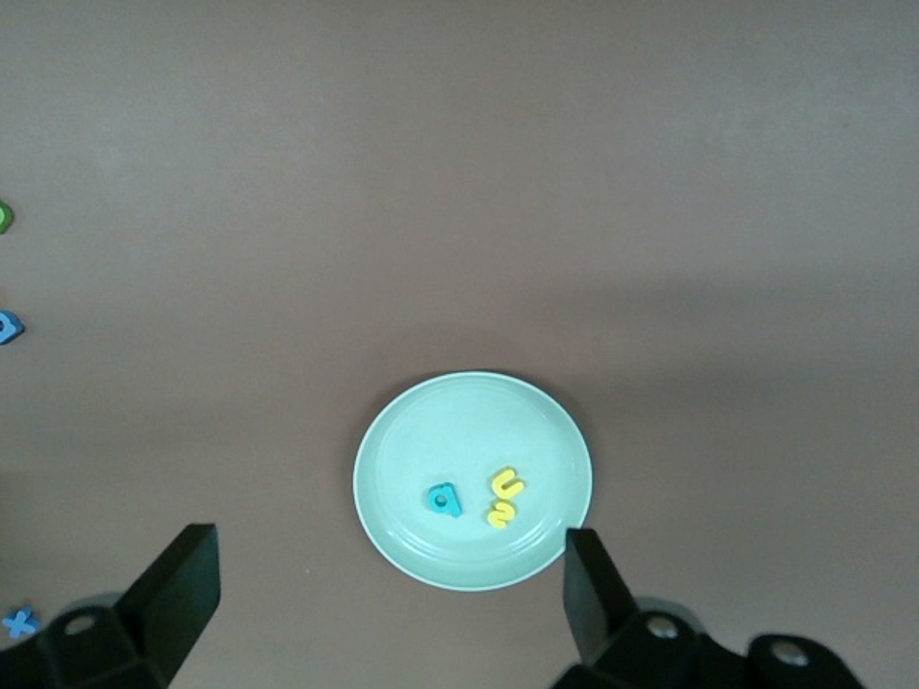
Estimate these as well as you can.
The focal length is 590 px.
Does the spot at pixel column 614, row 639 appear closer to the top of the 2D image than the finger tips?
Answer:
Nope
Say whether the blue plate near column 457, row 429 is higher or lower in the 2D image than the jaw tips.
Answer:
Higher
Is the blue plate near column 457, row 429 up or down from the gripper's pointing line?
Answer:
Down
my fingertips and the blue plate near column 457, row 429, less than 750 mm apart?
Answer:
Yep
